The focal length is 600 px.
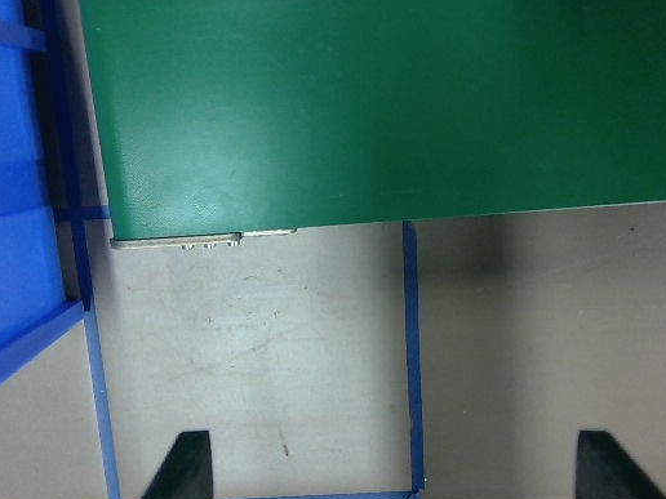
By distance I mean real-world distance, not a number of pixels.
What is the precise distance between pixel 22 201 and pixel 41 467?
0.224 metres

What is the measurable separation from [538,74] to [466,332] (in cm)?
19.7

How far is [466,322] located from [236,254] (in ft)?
0.584

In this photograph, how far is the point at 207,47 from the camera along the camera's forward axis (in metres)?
0.346

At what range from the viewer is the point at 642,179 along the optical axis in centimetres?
35.2

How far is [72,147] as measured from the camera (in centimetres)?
42.8

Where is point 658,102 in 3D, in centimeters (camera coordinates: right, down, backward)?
(19.1, -8.6, -34.2)

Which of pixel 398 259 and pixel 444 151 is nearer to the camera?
pixel 444 151

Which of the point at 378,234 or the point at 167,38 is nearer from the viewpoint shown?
the point at 167,38

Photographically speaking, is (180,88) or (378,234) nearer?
(180,88)

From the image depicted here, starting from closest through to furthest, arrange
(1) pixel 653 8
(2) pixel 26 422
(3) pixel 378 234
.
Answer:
(1) pixel 653 8
(3) pixel 378 234
(2) pixel 26 422

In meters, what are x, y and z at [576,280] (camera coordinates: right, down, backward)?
(0.180, 0.023, -0.438)

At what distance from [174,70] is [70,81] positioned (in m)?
0.115

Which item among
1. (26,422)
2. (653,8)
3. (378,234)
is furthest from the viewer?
(26,422)

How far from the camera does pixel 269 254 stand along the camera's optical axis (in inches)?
17.38

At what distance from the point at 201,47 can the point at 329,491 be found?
34.6cm

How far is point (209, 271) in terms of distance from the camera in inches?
17.55

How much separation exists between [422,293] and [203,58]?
22.4cm

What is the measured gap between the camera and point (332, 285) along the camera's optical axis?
445 millimetres

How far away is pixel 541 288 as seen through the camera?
0.440 meters

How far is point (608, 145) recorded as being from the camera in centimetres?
34.8

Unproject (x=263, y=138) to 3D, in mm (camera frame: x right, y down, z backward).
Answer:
(-41, -66, -356)

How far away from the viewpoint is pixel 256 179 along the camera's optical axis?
0.361m
